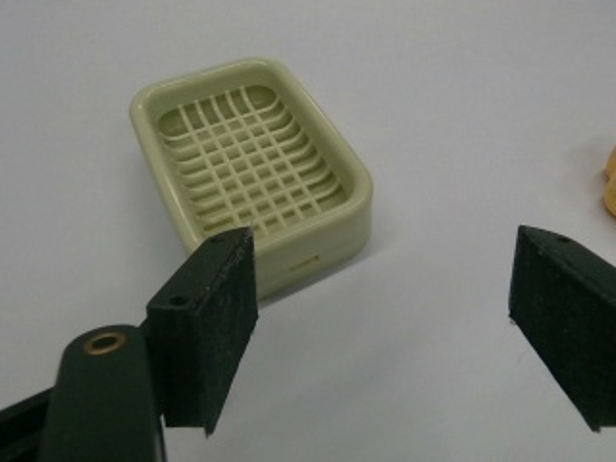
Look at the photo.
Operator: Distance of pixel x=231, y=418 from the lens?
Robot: about 157 millimeters
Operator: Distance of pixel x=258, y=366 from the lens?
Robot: about 168 millimeters
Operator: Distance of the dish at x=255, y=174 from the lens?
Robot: about 205 millimeters
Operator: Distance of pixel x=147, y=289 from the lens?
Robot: about 189 millimeters
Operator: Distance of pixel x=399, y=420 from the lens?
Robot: about 154 millimeters
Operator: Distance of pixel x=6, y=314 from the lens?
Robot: about 185 millimeters
